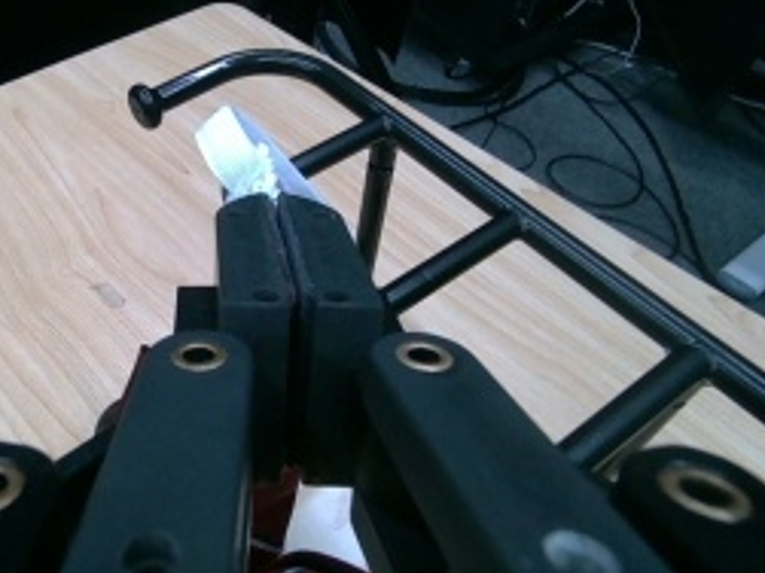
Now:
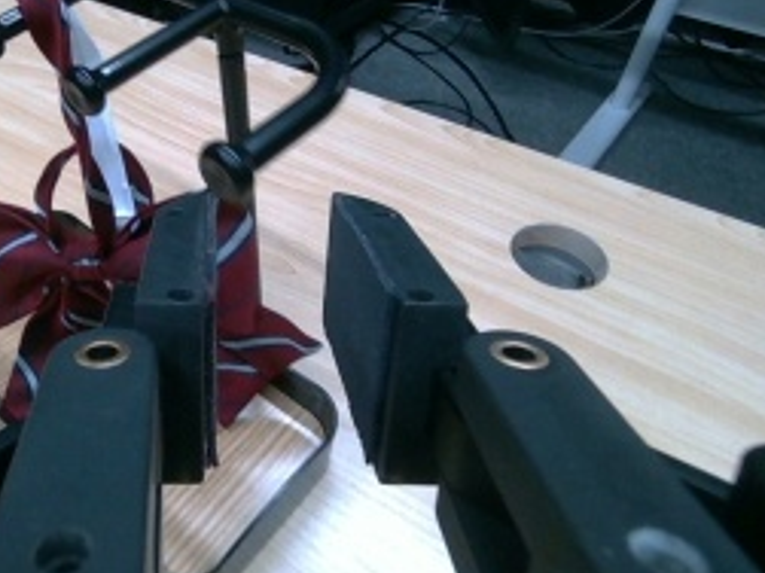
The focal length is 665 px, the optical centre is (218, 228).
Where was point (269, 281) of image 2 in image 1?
hidden
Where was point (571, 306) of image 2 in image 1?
out of view
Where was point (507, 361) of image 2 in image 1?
on the gripper
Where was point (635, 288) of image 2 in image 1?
out of view
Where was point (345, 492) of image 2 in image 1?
out of view
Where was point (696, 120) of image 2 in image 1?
out of view
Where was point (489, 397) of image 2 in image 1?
on the gripper
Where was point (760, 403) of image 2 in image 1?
out of view
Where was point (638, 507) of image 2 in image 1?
on the gripper
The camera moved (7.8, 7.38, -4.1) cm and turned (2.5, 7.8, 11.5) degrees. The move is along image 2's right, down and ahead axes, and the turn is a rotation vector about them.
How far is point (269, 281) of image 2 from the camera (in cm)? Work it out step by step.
Match in image 1: hidden, so can't triangulate
Depth ~ 35.5 cm
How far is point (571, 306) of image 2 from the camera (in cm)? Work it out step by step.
Match in image 1: out of view, so can't triangulate
Depth ~ 33.5 cm
